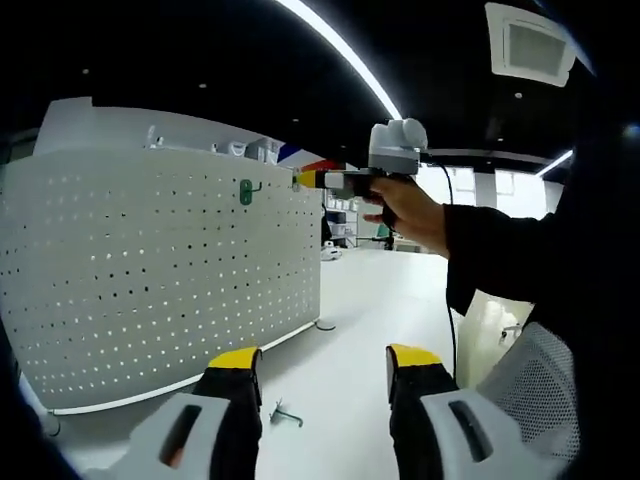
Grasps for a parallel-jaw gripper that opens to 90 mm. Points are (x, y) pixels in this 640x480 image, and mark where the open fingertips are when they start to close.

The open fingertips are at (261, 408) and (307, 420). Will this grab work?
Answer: Yes

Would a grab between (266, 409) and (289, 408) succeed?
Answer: Yes

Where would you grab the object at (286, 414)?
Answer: [[264, 413], [300, 410]]

